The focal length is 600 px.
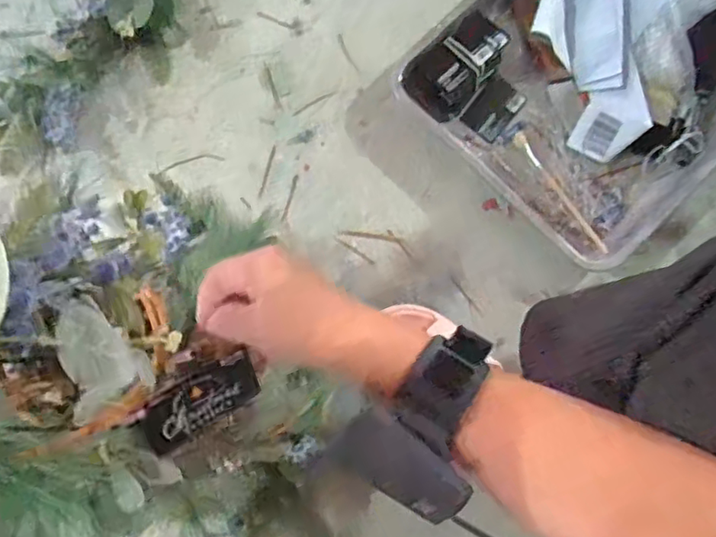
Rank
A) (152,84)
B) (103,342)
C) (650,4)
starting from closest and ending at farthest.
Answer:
(103,342), (650,4), (152,84)

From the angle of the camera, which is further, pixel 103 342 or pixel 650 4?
pixel 650 4

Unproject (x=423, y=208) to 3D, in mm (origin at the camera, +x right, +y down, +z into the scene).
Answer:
(80, -72, 716)

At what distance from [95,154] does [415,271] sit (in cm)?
42.0

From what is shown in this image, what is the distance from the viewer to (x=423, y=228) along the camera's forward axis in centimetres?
71.4

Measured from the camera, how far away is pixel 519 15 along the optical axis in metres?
0.738

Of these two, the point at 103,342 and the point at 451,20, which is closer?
the point at 103,342

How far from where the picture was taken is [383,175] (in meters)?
0.723

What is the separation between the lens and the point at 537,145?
0.706 m

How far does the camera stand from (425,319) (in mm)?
664

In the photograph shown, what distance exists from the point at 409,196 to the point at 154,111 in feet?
1.110

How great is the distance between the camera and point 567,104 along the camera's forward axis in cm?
71.6

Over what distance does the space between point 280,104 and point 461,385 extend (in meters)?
0.540

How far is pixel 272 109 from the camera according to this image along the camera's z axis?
751mm

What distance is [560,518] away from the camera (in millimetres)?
287

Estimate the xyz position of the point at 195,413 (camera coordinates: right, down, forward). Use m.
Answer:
(-0.102, 0.092, 0.389)

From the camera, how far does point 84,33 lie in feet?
2.519

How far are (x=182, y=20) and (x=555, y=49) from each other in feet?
1.544

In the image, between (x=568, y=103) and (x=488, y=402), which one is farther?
(x=568, y=103)

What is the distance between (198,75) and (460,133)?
339 millimetres

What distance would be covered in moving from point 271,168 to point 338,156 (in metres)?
0.083

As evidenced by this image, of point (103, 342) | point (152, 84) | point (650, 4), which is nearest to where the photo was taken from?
point (103, 342)

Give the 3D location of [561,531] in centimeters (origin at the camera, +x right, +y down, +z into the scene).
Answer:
(9.9, 12.7, 28.9)
